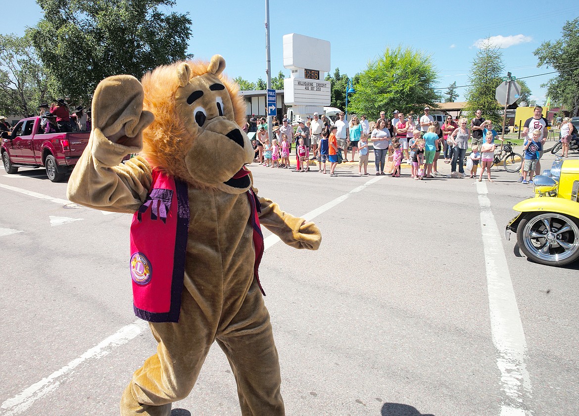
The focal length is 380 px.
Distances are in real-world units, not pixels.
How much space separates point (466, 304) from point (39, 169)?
17107 mm

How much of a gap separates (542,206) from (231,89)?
14.2 ft

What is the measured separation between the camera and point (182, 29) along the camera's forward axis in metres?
21.1

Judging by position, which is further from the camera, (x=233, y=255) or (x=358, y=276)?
(x=358, y=276)

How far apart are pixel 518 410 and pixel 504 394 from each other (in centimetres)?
15

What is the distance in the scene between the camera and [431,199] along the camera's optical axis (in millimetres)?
8609

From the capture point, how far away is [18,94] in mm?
38781

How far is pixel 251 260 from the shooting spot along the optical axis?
1879 mm

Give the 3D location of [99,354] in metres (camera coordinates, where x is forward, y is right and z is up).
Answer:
(2.94, -1.45, -1.13)

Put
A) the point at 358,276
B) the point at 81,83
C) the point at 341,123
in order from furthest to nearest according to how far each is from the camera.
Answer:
1. the point at 81,83
2. the point at 341,123
3. the point at 358,276

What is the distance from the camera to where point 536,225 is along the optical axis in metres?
4.81

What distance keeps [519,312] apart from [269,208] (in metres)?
2.78

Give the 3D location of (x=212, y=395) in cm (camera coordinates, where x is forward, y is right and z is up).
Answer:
(248, -50, -121)

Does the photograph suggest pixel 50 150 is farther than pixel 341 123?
No

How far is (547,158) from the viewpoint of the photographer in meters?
16.2

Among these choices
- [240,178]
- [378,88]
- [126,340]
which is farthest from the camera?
[378,88]

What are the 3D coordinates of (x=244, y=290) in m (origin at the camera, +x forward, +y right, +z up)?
(1.81, -0.21, -0.39)

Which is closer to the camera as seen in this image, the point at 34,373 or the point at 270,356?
the point at 270,356

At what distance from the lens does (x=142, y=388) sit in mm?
1814

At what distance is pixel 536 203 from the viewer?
15.4 feet

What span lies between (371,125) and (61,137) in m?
24.9

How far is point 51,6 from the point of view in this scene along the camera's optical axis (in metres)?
19.3

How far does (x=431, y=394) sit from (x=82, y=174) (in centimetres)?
239
